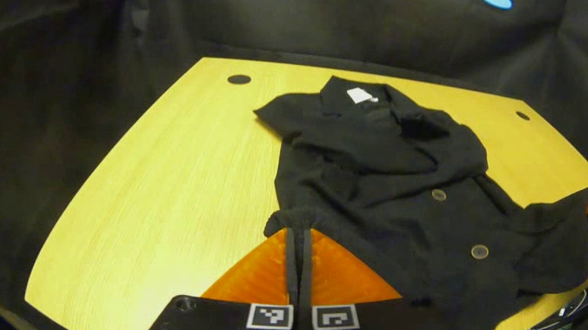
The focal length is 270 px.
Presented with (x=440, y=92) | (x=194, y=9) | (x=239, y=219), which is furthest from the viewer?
(x=194, y=9)

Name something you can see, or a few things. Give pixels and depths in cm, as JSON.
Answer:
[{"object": "black buttoned garment", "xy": [403, 184], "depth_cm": 29.4}, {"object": "yellow wooden table", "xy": [161, 209], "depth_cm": 26.1}]

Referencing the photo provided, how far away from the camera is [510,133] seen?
447 millimetres

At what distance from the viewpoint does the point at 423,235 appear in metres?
0.242

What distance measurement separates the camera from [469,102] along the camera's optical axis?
0.562 m

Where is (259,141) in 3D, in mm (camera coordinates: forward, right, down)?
(372, -49, -38)

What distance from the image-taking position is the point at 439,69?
2.537 feet

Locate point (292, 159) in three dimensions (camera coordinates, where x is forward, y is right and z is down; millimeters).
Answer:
(331, -2, -7)

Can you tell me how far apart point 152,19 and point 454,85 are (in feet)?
3.611

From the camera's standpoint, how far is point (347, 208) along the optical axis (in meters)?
0.264

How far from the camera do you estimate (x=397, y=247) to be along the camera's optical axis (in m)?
0.238

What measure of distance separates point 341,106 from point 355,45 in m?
0.452

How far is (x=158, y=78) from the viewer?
31.55 inches

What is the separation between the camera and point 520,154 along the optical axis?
387 mm

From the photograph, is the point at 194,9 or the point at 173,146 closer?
the point at 173,146

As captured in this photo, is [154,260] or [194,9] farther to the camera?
[194,9]

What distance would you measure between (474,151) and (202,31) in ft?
2.803

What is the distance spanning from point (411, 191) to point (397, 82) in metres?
0.438
